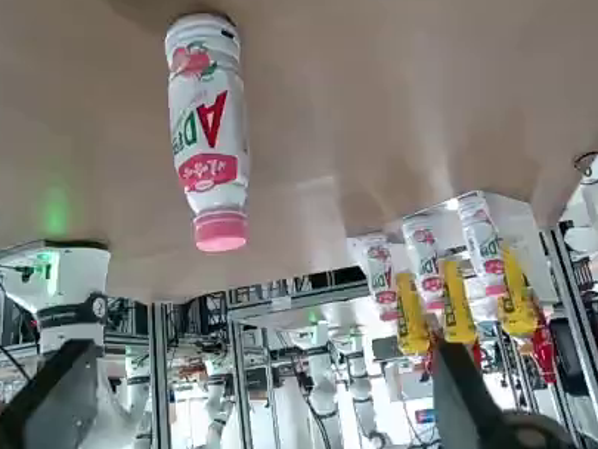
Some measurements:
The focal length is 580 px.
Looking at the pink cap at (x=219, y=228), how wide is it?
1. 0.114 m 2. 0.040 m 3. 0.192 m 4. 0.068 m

2

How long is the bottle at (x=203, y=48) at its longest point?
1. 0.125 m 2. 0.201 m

2

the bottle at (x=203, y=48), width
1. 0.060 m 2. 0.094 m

1

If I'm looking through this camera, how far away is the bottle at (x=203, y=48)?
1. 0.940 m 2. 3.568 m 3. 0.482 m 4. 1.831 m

3

